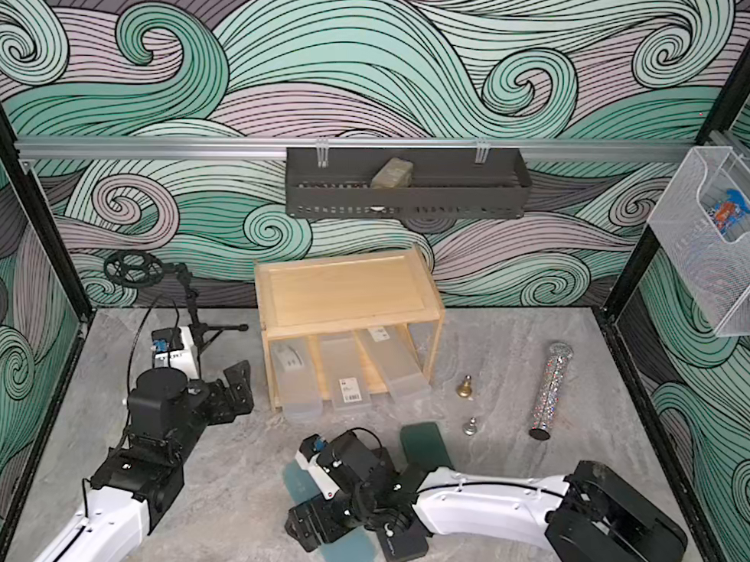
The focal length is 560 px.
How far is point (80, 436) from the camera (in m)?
1.029
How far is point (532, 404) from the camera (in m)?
1.063
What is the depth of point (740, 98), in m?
0.884
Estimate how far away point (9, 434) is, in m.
0.993
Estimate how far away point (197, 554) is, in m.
0.885
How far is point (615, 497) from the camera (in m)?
0.501
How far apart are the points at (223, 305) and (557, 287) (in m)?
0.754
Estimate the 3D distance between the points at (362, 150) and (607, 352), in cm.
66.9
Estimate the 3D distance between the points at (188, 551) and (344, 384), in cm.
39.3
